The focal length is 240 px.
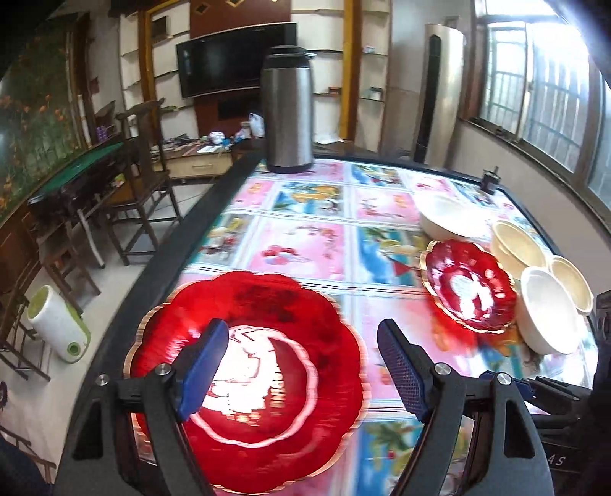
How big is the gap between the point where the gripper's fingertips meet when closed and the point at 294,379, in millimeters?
98

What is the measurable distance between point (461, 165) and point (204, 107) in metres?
2.618

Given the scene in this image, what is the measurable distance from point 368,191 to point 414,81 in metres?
2.083

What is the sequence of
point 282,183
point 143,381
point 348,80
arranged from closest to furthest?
point 143,381 < point 282,183 < point 348,80

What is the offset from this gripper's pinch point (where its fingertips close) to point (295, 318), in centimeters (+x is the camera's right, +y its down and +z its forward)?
(-0.8, 2.2, 9.2)

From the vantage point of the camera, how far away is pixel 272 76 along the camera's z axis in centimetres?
38.0

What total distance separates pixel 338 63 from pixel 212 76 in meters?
1.211

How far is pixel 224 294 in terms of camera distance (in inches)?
9.05

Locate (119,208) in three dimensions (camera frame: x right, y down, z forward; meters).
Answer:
(-1.046, -0.284, 1.015)

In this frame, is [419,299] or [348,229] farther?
[348,229]

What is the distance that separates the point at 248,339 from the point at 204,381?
0.146 m

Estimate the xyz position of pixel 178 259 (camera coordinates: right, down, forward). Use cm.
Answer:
(-18.0, 0.1, 30.6)

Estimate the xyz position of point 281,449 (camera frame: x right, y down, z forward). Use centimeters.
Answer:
(-1.7, 15.1, 14.1)

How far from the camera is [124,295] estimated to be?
1131mm

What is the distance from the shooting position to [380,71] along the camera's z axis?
5.087 ft

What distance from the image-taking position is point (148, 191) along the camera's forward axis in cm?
107.9

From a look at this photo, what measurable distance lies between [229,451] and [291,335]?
127mm

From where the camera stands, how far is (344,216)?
0.392 meters

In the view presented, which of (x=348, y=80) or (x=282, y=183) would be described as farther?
(x=348, y=80)

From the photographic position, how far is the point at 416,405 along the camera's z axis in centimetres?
6.3

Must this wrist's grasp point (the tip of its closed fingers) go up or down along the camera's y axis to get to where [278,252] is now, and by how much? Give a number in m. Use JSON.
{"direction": "up", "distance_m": 0.043}

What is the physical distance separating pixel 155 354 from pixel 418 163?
2.450ft

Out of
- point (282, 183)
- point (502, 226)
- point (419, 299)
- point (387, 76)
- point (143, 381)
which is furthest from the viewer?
point (387, 76)

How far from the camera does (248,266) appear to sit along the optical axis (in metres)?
0.301

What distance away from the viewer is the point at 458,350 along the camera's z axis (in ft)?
0.686

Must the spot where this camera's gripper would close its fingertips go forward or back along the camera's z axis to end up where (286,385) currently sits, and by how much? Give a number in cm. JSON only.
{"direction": "forward", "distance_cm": 6.0}

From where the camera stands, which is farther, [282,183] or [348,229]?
[282,183]
